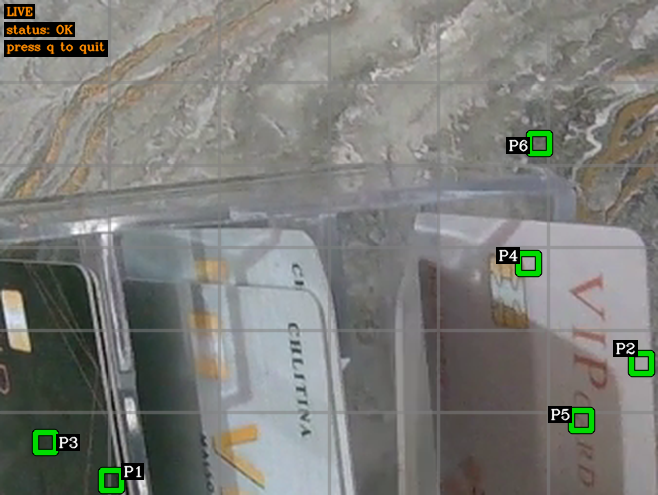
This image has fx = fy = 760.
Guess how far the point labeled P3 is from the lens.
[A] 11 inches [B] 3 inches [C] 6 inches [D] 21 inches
C
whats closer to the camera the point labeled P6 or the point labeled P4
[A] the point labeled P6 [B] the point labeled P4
B
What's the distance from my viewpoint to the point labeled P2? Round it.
3 inches.
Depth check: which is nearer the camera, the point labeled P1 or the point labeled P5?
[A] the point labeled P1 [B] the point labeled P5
B
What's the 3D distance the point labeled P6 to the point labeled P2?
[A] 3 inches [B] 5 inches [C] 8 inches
A
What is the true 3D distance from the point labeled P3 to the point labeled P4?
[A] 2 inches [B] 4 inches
B
